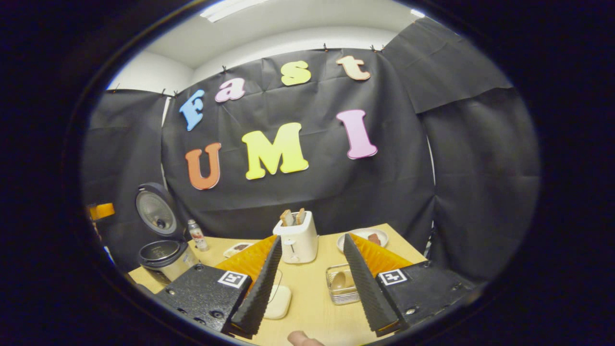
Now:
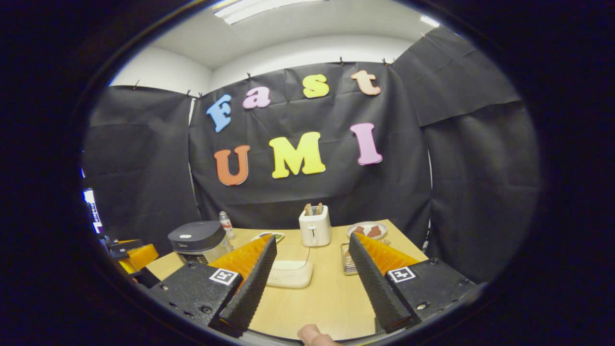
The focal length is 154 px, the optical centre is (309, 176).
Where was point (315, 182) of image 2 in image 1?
[297, 182]
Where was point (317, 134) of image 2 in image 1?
[297, 125]
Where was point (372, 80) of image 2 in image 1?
[360, 65]
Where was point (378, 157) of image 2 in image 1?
[372, 149]
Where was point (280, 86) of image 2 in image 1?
[257, 75]
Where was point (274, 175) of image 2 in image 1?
[248, 175]
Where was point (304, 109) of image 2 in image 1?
[283, 98]
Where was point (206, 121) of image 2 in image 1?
[179, 120]
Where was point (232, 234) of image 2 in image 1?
[205, 245]
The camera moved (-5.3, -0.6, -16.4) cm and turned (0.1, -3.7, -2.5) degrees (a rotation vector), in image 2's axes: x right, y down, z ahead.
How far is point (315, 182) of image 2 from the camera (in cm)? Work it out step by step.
Same point in image 1: (297, 182)
Lens distortion: small
Corrected for the turn = (297, 182) rotated by (-0.1, 3.7, 2.5) degrees = (307, 182)
Shift in x = 307 - 315 = -8 px, too small to triangulate
Depth by eye ~ 95.8 cm
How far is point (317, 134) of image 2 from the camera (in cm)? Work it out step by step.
Same point in image 1: (297, 125)
Lens distortion: too large to triangulate
Depth by eye ~ 96.8 cm
